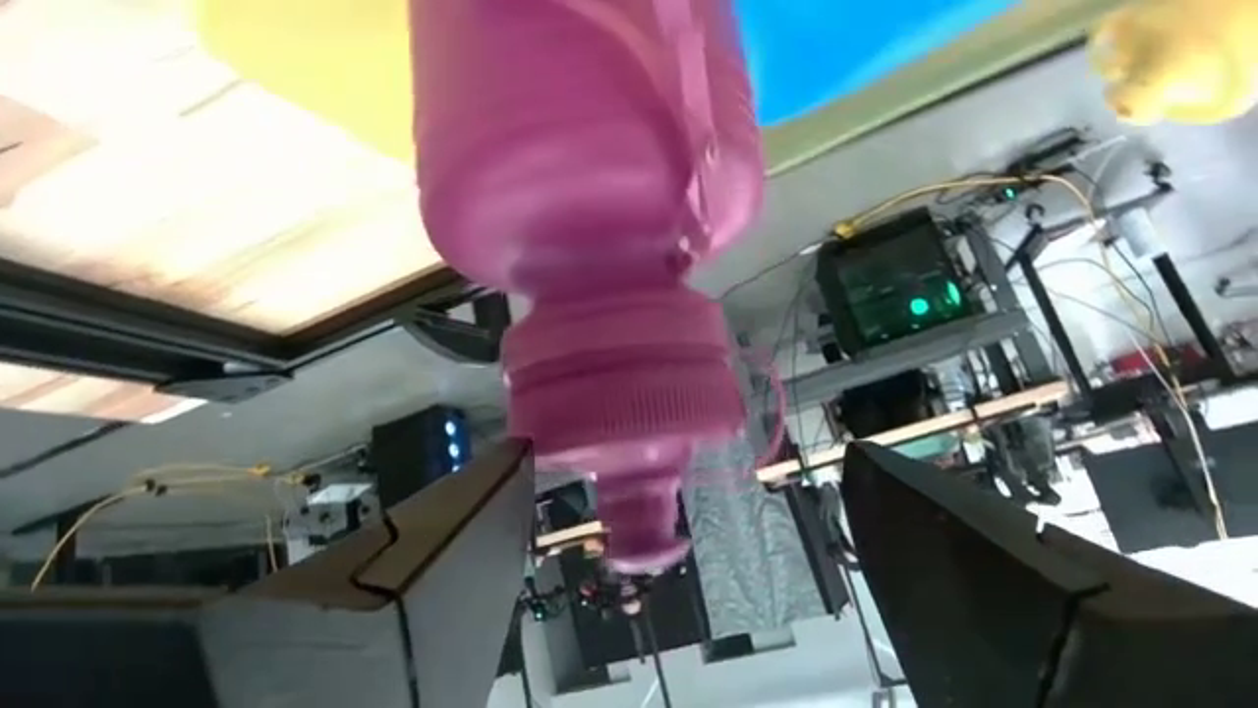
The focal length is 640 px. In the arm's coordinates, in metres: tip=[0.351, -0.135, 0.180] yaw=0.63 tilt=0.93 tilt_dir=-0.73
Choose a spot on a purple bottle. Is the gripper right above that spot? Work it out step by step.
Purple bottle: at (586, 136)
Where the gripper would land: (671, 401)
Gap right in the image ~ -0.002 m
Gap up in the image ~ 0.015 m
Image right, in the arm's axes = (cos(yaw), sin(yaw)) = (cos(0.63), sin(0.63)) = (0.808, 0.589)
Image up, in the arm's axes = (-sin(yaw), cos(yaw)) = (-0.589, 0.808)
Move = gap right * image right + gap up * image up = -0.002 * (0.808, 0.589) + 0.015 * (-0.589, 0.808) = (-0.010, 0.011) m
Goal = tip + move = (0.351, -0.135) + (-0.010, 0.011) = (0.341, -0.124) m
Length of the move = sqrt((-0.010)**2 + 0.011**2) = 0.015 m
Lined up (within 0.02 m)? 0.015 < 0.02, so yes
